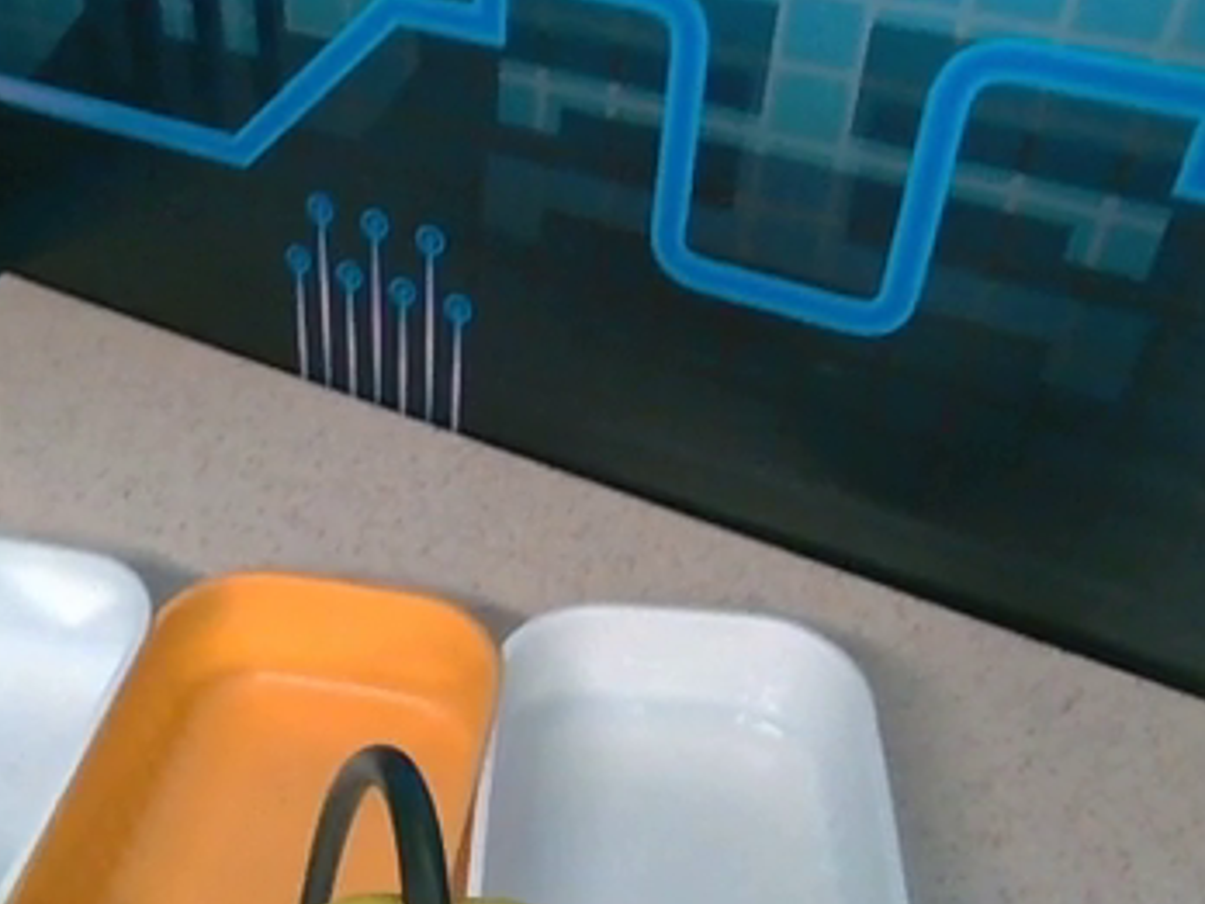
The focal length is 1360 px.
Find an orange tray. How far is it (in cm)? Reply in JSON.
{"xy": [264, 677], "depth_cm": 66.1}
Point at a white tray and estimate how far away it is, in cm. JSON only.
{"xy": [680, 798], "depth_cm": 61.3}
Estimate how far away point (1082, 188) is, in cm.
56.0
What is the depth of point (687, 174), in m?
0.651
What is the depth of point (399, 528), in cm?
75.9
